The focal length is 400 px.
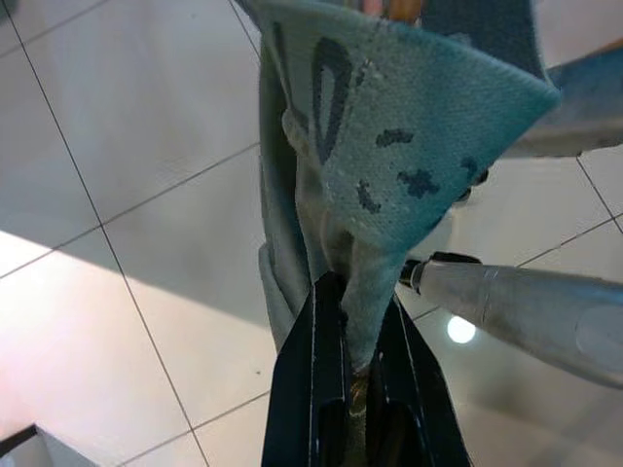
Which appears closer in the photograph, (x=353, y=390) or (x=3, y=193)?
(x=353, y=390)

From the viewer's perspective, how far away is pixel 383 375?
0.069m

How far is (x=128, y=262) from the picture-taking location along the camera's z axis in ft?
3.021

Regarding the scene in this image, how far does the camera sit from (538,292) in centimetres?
39.0

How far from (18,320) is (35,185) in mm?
320

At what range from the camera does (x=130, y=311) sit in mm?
912

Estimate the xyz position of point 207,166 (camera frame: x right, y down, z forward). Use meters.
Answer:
(-0.254, -0.155, 0.937)

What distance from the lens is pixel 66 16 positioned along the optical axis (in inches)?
37.82

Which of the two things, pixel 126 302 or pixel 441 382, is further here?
pixel 126 302

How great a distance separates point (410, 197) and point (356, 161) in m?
0.010

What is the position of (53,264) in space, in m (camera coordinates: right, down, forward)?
(-0.617, 0.077, 0.922)

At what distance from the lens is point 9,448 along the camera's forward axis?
79.4 centimetres

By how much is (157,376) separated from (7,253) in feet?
1.512

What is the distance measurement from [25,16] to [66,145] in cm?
33.8

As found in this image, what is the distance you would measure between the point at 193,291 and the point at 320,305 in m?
0.890

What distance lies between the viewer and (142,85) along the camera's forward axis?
0.952 meters

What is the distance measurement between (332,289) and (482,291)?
1.376 ft

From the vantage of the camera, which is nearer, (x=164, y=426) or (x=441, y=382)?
(x=441, y=382)

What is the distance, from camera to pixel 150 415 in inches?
35.19

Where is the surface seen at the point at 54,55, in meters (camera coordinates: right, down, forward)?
(-0.634, -0.429, 0.954)

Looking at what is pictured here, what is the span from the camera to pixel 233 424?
89.3cm
